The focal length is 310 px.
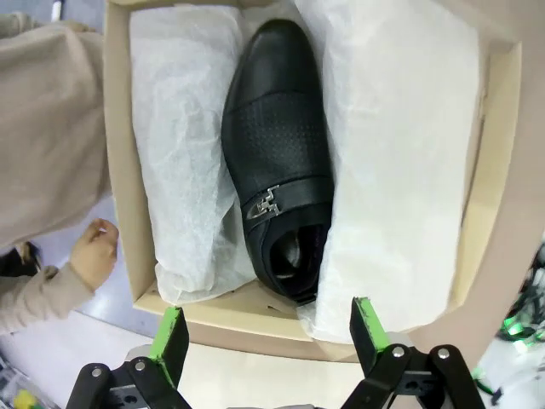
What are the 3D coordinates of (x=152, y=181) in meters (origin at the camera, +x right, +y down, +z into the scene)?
(-0.119, -0.030, 0.292)

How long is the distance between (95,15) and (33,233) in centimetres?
126.6

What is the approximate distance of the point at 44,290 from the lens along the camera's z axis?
405mm

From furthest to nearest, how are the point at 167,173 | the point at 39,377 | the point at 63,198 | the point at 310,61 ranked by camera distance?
the point at 39,377 > the point at 63,198 > the point at 167,173 > the point at 310,61

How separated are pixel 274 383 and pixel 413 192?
1.163ft

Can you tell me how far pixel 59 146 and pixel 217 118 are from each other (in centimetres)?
26.6

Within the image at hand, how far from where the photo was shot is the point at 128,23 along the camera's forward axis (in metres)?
0.233

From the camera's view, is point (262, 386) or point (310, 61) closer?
point (310, 61)

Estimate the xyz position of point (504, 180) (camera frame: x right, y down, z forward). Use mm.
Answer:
(268, -36, 286)

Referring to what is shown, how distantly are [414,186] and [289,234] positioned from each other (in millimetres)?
140

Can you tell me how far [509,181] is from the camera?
0.326 meters

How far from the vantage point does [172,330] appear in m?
0.110

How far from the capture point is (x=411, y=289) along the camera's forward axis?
315mm

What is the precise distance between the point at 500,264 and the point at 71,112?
26.37 inches

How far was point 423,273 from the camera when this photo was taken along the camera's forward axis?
1.047 ft

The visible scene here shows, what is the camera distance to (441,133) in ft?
0.861

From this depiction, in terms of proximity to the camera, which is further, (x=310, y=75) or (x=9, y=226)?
(x=9, y=226)

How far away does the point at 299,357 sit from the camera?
48.7 centimetres

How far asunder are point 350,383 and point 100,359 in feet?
8.369

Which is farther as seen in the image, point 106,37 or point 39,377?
point 39,377

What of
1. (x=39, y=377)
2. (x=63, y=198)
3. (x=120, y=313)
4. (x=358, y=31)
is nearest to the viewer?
(x=358, y=31)

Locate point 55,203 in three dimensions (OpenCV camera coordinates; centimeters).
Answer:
(-34.4, -1.3, 40.7)

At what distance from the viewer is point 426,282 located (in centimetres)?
32.1
